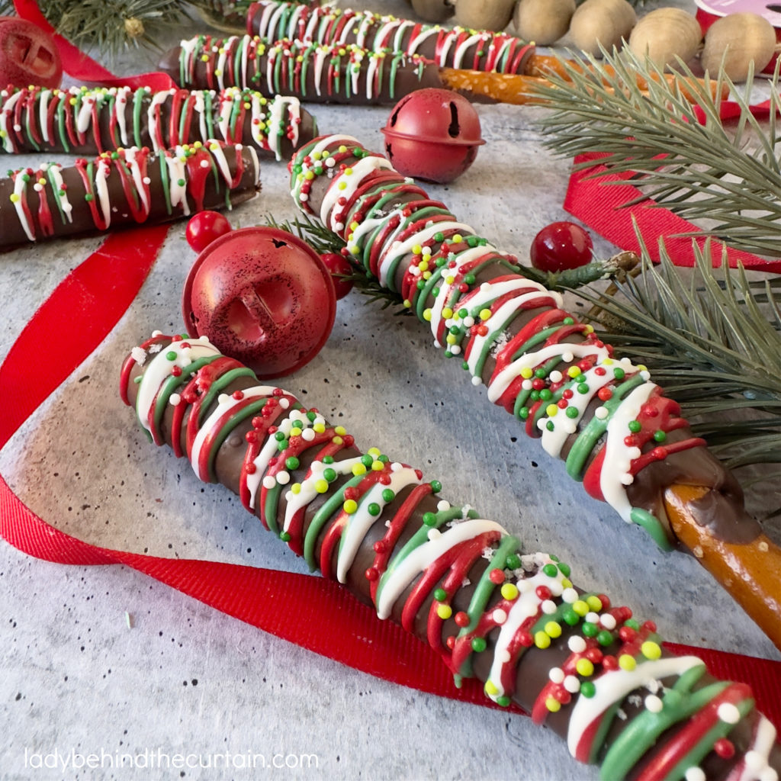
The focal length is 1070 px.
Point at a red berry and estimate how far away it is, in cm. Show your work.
Pixel: (560, 248)
Endpoints: (528, 253), (590, 241)
Apparent size = √((590 - 528)² + (253 - 241)²) = 63 px
Physical size ≈ 1.5 cm
Depth = focal length · physical size / apparent size = 1070 · 1.5 / 63 = 25.5 cm
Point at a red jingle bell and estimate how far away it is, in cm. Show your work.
Pixel: (261, 300)
Endpoints: (196, 259), (326, 339)
Apparent size = √((326 - 196)² + (339 - 259)²) = 153 px
Physical size ≈ 3.4 cm
Depth = focal length · physical size / apparent size = 1070 · 3.4 / 153 = 23.8 cm
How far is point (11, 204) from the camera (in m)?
0.277
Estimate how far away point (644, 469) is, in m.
0.210
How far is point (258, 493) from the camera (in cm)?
21.6
